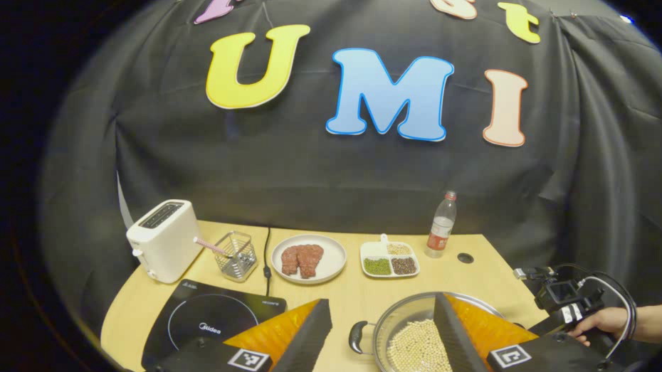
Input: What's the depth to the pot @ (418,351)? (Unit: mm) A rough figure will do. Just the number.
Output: 306
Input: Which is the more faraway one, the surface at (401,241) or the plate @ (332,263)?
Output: surface at (401,241)
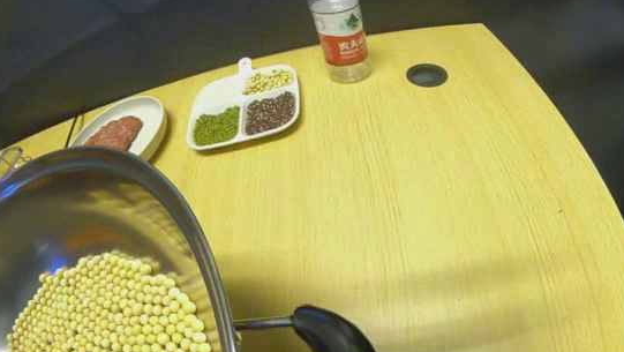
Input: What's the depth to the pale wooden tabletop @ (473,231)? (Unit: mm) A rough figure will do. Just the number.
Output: 294
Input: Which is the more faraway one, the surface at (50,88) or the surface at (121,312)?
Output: surface at (50,88)
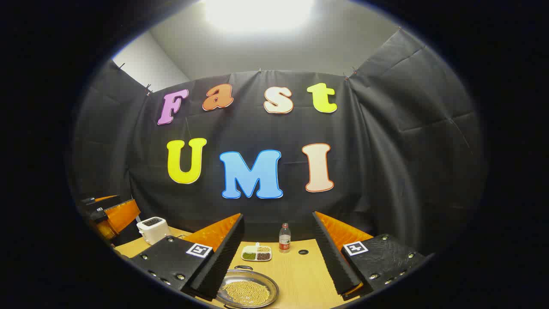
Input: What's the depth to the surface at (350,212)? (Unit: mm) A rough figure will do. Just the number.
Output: 687
